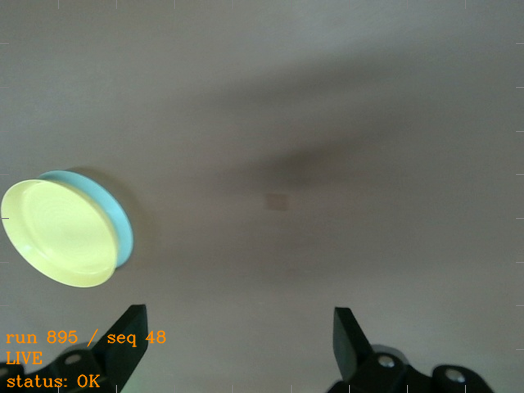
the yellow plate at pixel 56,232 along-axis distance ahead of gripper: 32.6 cm
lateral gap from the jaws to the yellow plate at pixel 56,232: 30.8 cm left
